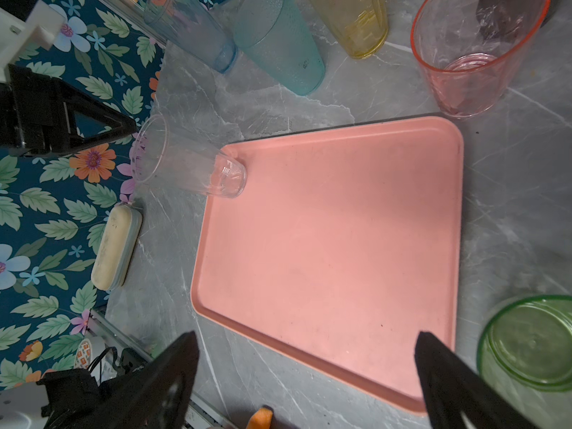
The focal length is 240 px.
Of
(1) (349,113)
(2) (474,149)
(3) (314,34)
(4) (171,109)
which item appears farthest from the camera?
(4) (171,109)

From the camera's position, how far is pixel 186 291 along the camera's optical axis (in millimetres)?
453

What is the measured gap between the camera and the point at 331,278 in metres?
0.29

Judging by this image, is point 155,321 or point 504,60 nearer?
point 504,60

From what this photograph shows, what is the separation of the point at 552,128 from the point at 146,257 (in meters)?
0.67

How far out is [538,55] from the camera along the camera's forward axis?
0.21m

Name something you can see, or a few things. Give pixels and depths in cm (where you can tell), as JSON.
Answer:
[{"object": "short green glass", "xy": [540, 345]}, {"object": "blue-grey glass", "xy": [191, 29]}, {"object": "beige oblong dish", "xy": [114, 249], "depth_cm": 55.5}, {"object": "salmon-pink tray", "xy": [336, 242], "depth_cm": 29.4}]

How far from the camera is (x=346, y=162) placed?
302 millimetres

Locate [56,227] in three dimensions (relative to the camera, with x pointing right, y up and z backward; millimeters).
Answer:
(-543, -27, -602)

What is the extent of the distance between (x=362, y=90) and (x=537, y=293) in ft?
0.87

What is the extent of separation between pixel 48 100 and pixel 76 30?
538 millimetres

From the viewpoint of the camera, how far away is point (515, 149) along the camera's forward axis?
0.21m

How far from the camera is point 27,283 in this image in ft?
1.90

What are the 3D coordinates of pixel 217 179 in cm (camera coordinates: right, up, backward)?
(-9.9, 4.8, -35.8)

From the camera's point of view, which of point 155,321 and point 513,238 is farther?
point 155,321

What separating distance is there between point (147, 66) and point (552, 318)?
92.1cm

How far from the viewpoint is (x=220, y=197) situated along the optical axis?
403 mm

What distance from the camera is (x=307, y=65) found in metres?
0.31
